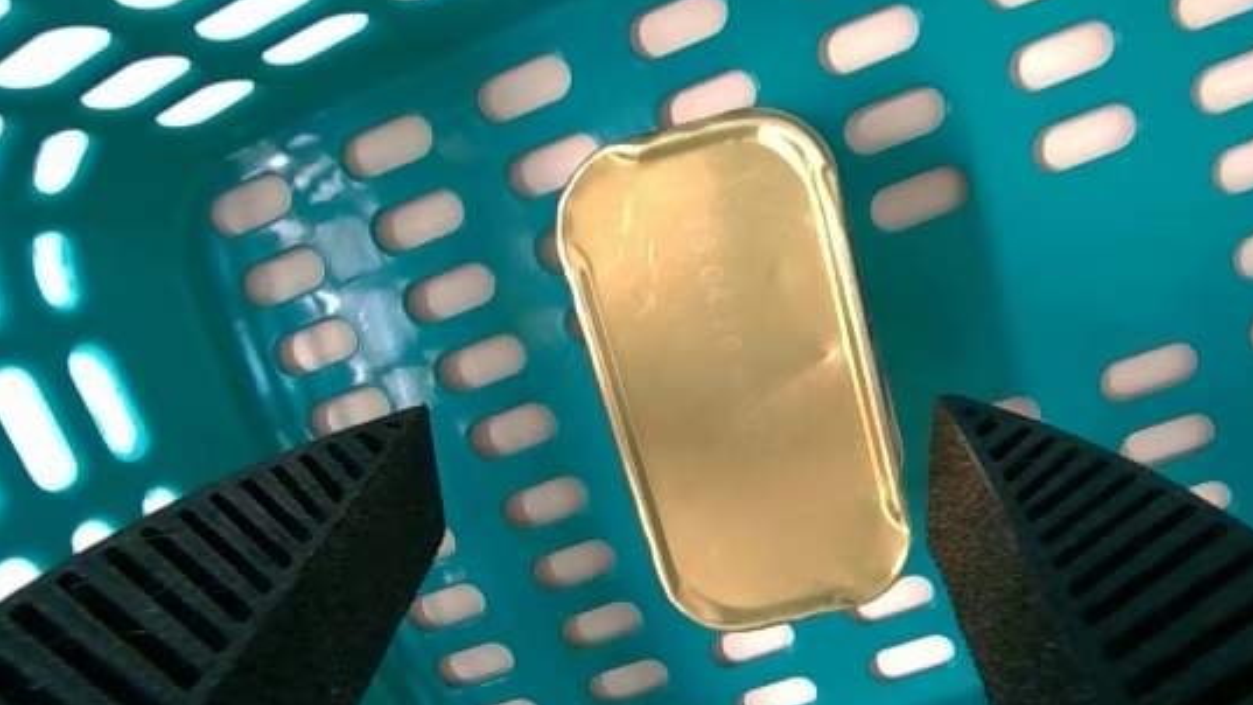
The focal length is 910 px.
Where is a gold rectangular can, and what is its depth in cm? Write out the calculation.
Location: (731, 370)
Edge pixels: (677, 129), (794, 619)
Span in the image = sqrt((794 - 677)^2 + (619 - 129)^2) = 504 px
Physical span ≈ 9.4 cm
Depth = focal length * physical span / span in the image = 910 * 9.4 / 504 = 17.0 cm
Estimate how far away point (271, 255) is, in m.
0.219
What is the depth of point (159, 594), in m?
0.090
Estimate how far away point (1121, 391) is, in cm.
21.2
